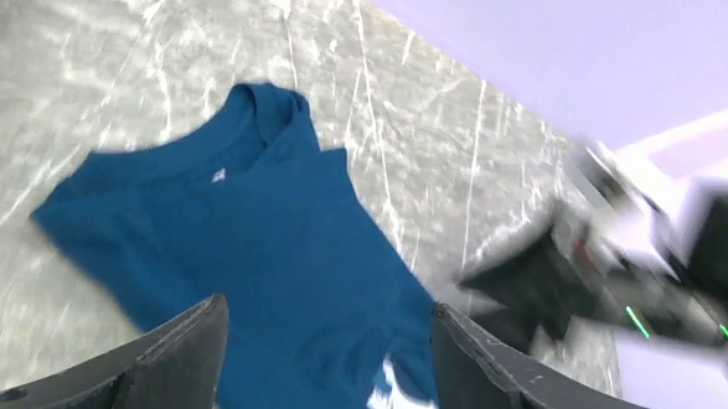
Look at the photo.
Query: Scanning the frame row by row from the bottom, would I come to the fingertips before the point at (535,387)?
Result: No.
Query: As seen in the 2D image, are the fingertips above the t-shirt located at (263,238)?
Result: No.
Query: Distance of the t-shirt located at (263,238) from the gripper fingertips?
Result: Estimated at 0.25 m.
